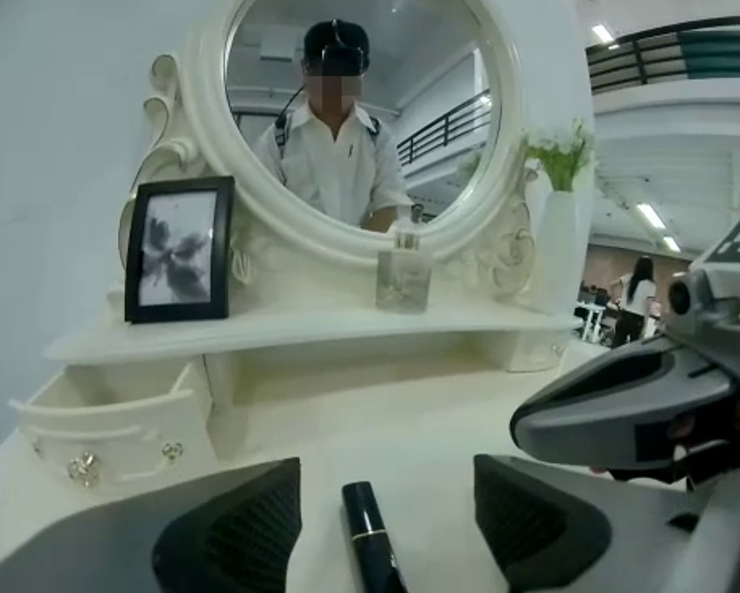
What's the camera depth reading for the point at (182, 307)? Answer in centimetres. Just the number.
21.7
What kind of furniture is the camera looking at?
It is a white vanity table with a mirror and small drawers.
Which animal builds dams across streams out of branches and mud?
The beaver builds dams across streams.
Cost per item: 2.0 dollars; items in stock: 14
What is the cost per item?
2.0 dollars
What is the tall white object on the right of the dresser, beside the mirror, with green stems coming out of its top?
It is a white vase holding flowers.
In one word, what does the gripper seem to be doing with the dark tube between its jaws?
Grasping
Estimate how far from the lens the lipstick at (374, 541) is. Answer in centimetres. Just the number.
9.1
